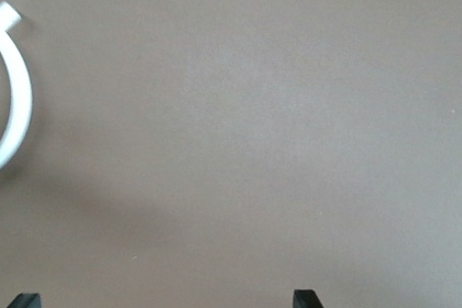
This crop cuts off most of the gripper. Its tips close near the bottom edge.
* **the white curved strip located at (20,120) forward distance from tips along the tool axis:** 0.173 m
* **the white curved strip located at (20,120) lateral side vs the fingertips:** left
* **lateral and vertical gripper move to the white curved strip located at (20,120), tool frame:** 0.127 m to the left / 0.063 m up
